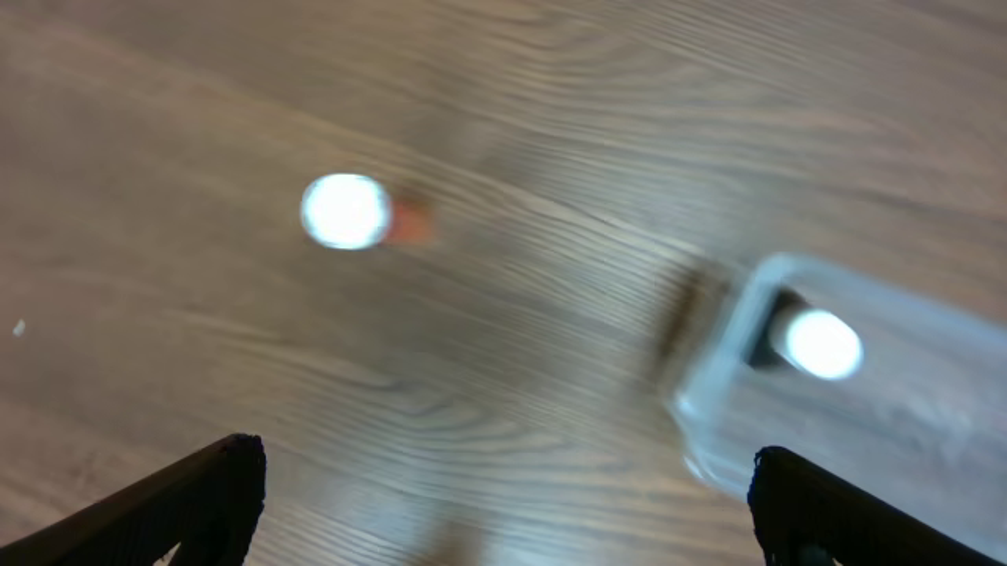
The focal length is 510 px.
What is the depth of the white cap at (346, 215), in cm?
23.4
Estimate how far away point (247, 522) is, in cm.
9.1
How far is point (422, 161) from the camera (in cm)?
36.6
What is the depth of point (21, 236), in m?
0.382
